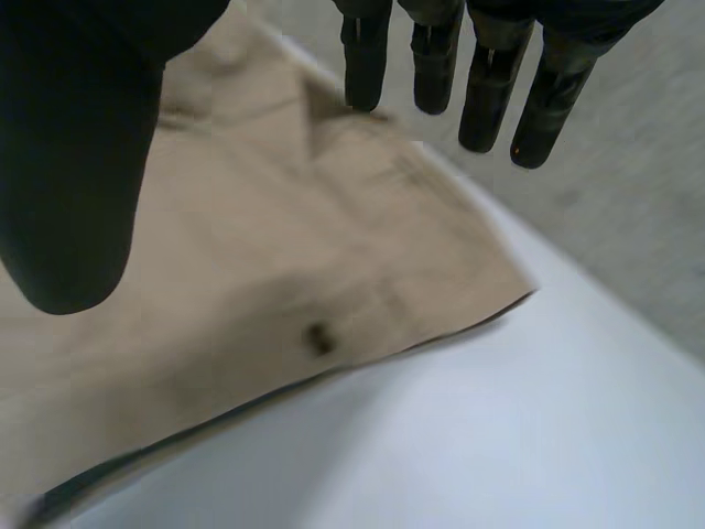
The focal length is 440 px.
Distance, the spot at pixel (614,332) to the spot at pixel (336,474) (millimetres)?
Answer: 455
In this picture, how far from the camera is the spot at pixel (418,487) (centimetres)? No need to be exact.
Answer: 22
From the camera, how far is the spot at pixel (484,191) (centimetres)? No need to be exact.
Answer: 72
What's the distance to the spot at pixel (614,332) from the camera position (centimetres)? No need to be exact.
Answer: 52
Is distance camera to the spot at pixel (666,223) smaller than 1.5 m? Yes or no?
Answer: Yes.
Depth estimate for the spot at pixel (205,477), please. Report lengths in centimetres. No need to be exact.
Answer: 18
